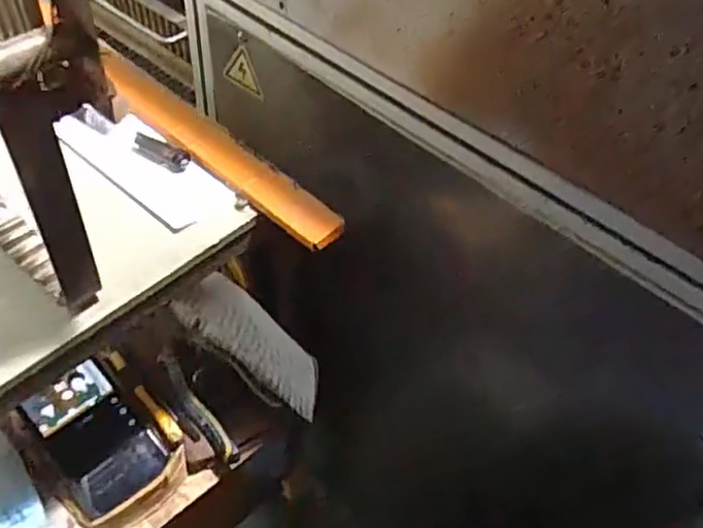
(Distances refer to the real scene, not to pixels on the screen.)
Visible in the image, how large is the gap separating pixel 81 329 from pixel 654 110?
35.7cm

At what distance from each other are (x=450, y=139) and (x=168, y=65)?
50.8 centimetres

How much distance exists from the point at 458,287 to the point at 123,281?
43.0cm

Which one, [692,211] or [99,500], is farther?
[99,500]

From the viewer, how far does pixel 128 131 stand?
51.9cm

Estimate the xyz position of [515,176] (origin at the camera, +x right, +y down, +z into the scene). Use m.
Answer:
(0.106, -0.056, 0.421)

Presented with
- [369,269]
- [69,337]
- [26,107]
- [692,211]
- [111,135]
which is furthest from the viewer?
[369,269]

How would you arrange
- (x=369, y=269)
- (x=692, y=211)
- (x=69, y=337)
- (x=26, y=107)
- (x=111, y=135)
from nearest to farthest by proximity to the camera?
(x=26, y=107) → (x=692, y=211) → (x=69, y=337) → (x=111, y=135) → (x=369, y=269)

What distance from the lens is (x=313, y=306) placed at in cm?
92.4

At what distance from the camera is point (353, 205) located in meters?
0.830

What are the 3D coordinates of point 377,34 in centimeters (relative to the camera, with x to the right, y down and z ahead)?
(1.7, -15.2, 43.0)

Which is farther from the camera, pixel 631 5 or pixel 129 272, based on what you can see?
pixel 129 272

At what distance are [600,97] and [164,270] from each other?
0.291 metres

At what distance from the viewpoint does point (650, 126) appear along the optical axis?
0.346m

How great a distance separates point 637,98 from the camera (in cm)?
34.2

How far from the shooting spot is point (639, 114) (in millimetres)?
347

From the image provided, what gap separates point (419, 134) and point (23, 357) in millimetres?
296

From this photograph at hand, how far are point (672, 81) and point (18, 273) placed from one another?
0.399 m

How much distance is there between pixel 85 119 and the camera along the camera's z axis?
1.724ft

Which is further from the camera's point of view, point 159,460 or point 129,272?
point 159,460

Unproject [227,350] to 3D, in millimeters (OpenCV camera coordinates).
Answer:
(-127, 88, 665)

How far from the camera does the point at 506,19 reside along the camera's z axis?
0.362m

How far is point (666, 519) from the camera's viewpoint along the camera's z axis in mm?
601
